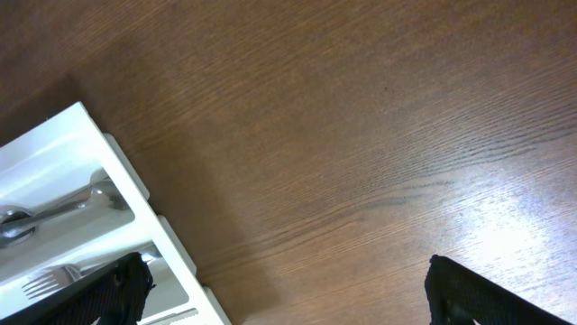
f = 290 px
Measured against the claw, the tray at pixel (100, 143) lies left.
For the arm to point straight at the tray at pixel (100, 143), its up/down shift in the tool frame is 0.033 m down.
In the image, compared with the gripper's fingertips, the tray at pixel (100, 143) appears higher.
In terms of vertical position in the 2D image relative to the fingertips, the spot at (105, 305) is further down.
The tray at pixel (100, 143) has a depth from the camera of 0.289 m.
